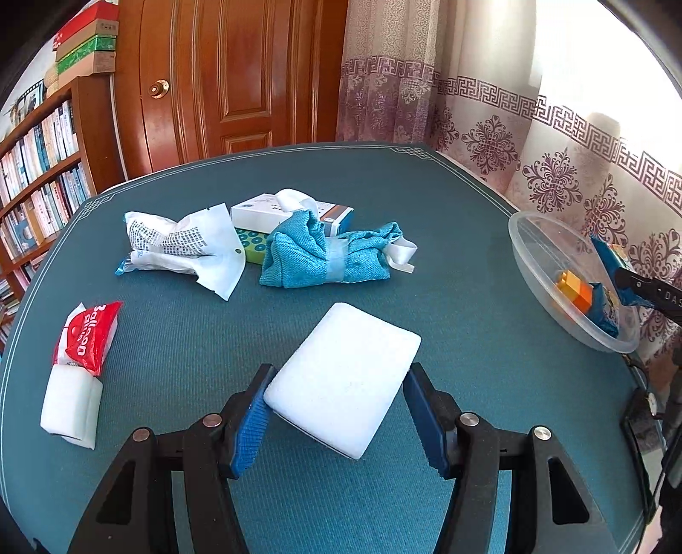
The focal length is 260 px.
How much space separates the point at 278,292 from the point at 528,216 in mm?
323

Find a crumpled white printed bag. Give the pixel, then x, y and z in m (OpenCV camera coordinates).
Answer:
[179,243], at (-0.123, -0.043, 0.167)

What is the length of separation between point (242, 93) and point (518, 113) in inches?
33.06

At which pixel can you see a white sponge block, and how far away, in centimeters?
(345, 375), 10.1 centimeters

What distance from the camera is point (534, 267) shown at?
0.19 meters

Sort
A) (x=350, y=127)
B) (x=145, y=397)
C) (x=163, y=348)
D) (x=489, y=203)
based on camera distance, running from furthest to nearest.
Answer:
(x=350, y=127)
(x=489, y=203)
(x=163, y=348)
(x=145, y=397)

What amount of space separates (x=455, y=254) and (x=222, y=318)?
22.1cm

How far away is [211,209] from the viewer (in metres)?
0.15

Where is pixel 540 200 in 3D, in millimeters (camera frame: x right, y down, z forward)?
(344, -174, 338)

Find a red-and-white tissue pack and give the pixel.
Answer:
[81, 362]

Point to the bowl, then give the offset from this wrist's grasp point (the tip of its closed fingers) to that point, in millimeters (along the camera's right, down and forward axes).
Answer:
(537, 272), offset (175, -59, 59)

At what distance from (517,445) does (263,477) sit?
12.1cm

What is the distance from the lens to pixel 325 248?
0.17 m

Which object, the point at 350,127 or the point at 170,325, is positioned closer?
the point at 170,325

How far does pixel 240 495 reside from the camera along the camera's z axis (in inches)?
4.03

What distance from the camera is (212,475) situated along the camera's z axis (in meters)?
0.05

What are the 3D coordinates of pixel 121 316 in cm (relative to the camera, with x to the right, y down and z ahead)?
(-18.9, 1.4, 16.5)

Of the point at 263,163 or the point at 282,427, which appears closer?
the point at 282,427

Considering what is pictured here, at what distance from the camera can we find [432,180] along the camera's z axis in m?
0.37

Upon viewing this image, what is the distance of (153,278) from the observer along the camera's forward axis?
0.639ft

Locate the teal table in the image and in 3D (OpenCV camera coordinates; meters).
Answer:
[426, 213], at (0.102, -0.106, 0.297)

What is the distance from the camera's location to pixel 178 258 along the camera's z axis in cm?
17.6

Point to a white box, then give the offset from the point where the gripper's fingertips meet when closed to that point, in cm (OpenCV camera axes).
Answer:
(254, 212), offset (-7.6, -11.0, 7.8)
